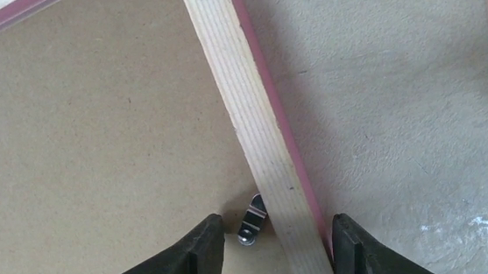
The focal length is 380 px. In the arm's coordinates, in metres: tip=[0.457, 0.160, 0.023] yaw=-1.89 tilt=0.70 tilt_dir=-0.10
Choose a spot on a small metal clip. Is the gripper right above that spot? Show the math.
Small metal clip: pixel (255, 215)
Going straight down, the gripper lands at: (278, 221)
Gap right in the image ~ -0.010 m
Gap up in the image ~ 0.001 m
Image right, in the arm's axes = (cos(yaw), sin(yaw)) = (cos(-1.89), sin(-1.89)) = (-0.314, -0.949)
Image up, in the arm's axes = (-sin(yaw), cos(yaw)) = (0.949, -0.314)
Move = gap right * image right + gap up * image up = -0.010 * (-0.314, -0.949) + 0.001 * (0.949, -0.314) = (0.004, 0.009) m
New position = tip + move = (0.457, 0.160) + (0.004, 0.009) = (0.461, 0.169) m
Length of the move = sqrt(0.004**2 + 0.009**2) = 0.010 m
Lined up (within 0.02 m)? 0.010 < 0.02, so yes
